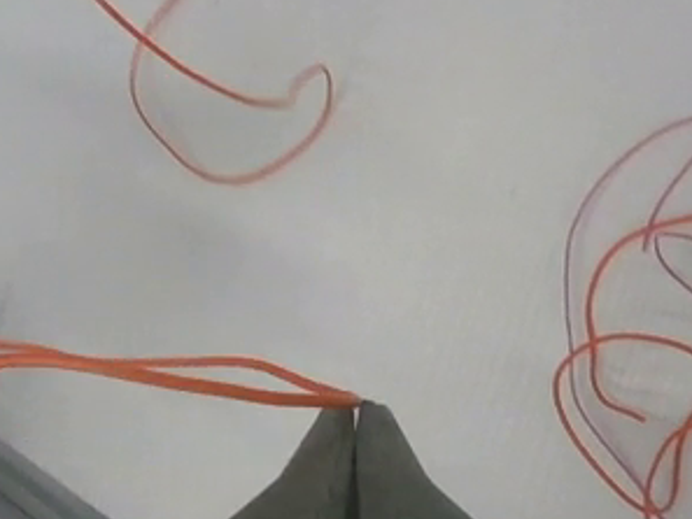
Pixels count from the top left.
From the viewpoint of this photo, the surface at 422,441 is 35.6 cm away.
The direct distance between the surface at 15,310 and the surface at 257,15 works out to 22.0 cm.
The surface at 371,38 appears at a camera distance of 41.4 cm.
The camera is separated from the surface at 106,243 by 49.0 cm.
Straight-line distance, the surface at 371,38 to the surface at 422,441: 18.1 cm.
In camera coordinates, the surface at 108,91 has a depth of 51.5 cm.
